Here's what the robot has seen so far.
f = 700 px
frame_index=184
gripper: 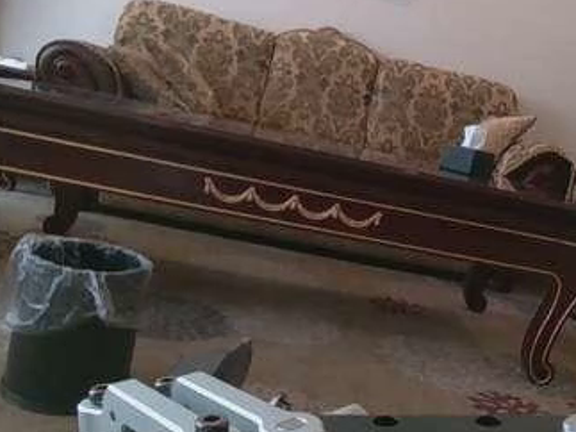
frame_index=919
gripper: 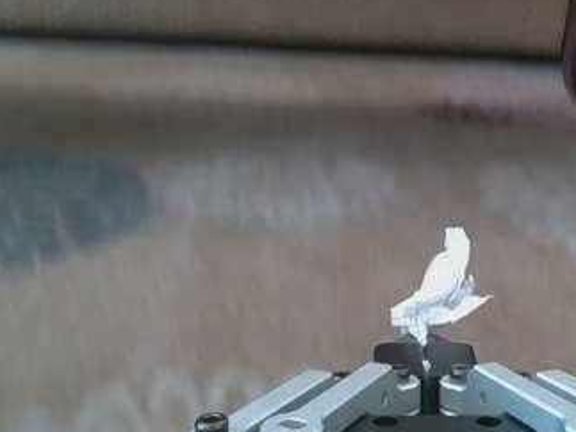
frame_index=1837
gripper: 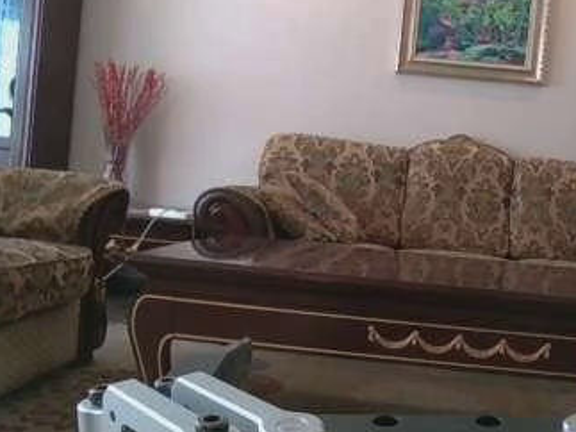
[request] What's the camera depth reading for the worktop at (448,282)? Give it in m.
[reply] about 1.70 m
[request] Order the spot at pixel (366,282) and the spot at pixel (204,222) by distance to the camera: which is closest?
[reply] the spot at pixel (366,282)
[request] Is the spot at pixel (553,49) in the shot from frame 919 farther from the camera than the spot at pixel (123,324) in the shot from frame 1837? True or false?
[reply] false
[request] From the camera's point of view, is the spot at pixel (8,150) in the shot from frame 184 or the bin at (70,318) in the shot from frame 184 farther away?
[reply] the spot at pixel (8,150) in the shot from frame 184
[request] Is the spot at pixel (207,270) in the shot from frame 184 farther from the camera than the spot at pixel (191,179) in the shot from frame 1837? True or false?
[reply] false
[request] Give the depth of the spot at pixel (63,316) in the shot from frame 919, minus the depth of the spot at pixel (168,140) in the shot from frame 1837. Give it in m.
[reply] -3.34 m
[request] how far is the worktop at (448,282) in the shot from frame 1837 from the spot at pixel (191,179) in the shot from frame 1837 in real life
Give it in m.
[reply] about 2.44 m
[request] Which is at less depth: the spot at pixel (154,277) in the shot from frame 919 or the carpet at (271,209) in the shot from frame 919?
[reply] the spot at pixel (154,277) in the shot from frame 919
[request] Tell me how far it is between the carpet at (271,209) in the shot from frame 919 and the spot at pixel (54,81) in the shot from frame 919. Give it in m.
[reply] about 0.81 m
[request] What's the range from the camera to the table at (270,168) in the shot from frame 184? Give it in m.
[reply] about 1.76 m
